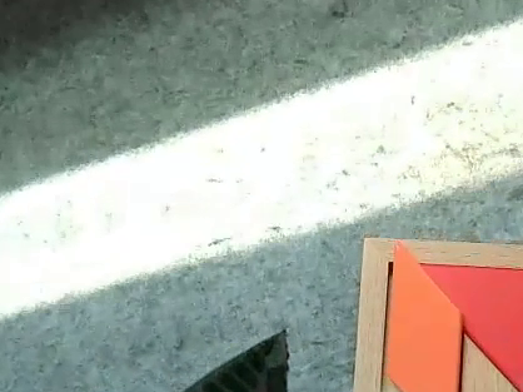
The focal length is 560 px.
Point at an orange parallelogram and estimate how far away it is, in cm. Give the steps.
Position in the image: (423, 345)
Edge pixels: (386, 345), (460, 349)
Span in the image = sqrt((460 - 386)^2 + (349 - 345)^2) = 74 px
Physical span: about 2.6 cm
Depth = focal length * physical span / span in the image = 560 * 2.6 / 74 = 19.7 cm
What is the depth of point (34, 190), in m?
0.254
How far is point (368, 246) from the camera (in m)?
0.222
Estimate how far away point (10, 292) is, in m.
0.243
